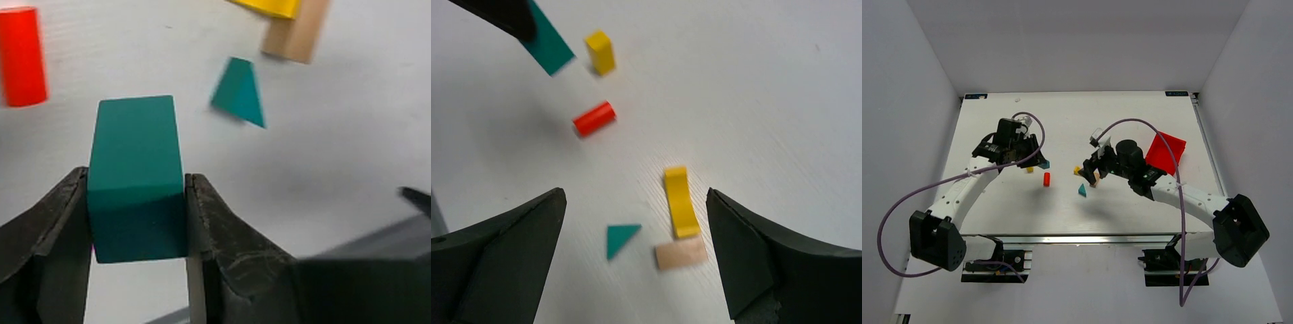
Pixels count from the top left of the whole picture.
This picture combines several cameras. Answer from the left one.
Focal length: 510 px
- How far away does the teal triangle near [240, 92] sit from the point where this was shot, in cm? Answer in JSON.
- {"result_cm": 32.8}
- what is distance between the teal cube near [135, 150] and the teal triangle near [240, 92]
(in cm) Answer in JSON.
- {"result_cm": 19.6}
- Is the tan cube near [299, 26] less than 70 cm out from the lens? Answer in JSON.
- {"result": true}
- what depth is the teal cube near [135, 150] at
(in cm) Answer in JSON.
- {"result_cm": 14.0}
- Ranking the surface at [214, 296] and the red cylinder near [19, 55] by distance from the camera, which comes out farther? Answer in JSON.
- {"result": "red cylinder near [19, 55]"}
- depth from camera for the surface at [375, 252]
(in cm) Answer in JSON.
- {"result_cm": 49.9}
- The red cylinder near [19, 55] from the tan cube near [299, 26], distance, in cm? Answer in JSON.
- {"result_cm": 18.3}
